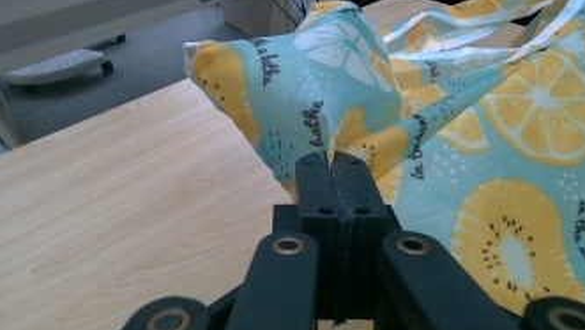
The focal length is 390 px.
**Question:** How far is the spot at (110, 272) from where the picture was taken?
**Answer:** Approx. 11.2 inches.

**Question:** If I'm looking through this camera, how far away is the spot at (416, 217)?
**Answer:** Approx. 5.2 inches.

**Question:** Which is closer to where the photo was taken from, the spot at (29, 50) or the spot at (547, 290)?
**Answer:** The spot at (547, 290).

**Question:** For the log: distance between the spot at (220, 32) and the spot at (547, 290)?
**Answer:** Approx. 81.1 inches.

**Question:** How far does the camera sit from the spot at (331, 161)?
**Answer:** Approx. 4.5 inches.

**Question:** Say which is more distant from the camera: the spot at (220, 32) or the spot at (347, 46).
**Answer:** The spot at (220, 32).

